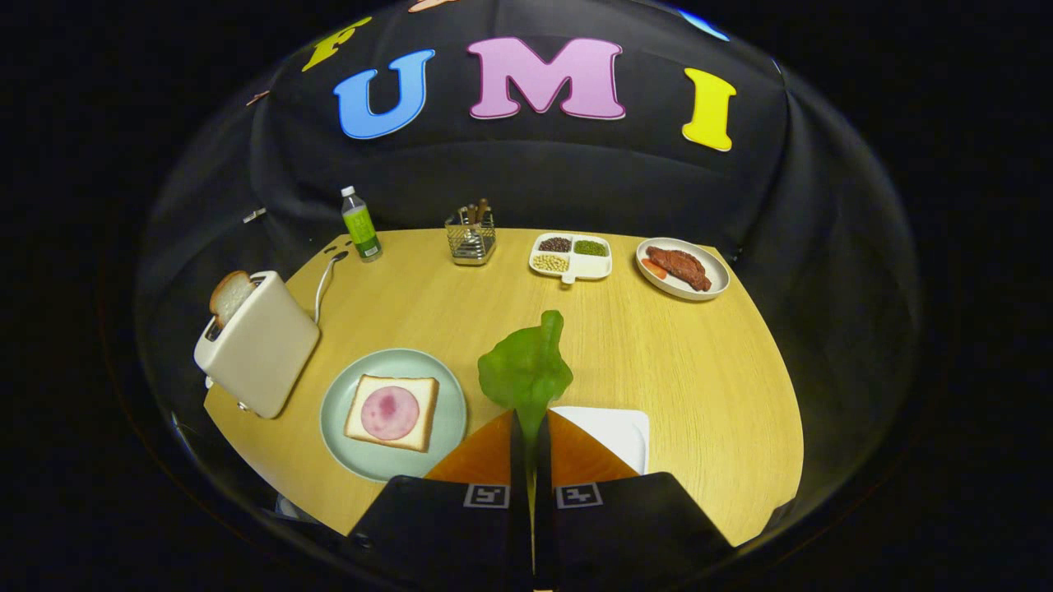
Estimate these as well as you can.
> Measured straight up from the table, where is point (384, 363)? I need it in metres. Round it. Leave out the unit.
0.02
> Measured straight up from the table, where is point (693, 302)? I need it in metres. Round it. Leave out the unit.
0.00
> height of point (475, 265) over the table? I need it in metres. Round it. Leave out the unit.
0.00
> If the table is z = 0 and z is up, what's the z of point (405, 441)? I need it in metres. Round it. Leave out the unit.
0.02
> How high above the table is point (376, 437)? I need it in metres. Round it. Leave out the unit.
0.02
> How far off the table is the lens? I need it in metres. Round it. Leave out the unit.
0.31
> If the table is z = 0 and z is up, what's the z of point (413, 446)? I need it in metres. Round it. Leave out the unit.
0.02
